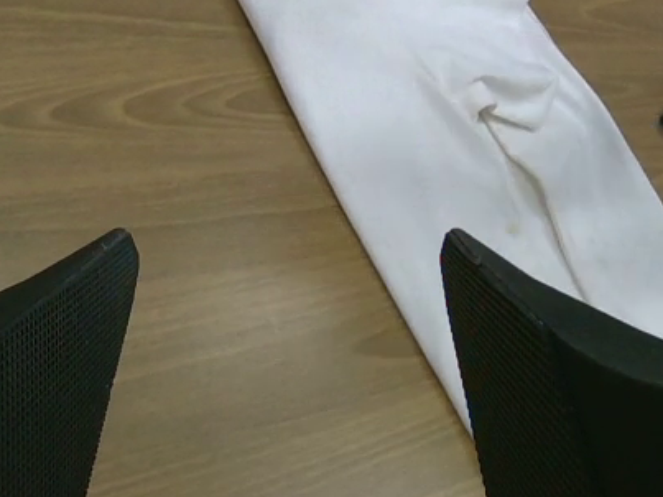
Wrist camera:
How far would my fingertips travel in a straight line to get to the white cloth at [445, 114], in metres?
0.282
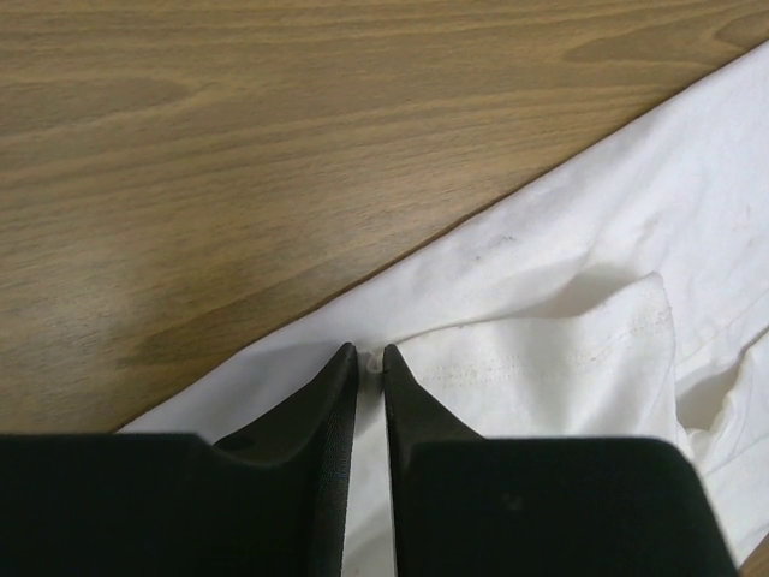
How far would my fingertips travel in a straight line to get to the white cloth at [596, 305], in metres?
0.094
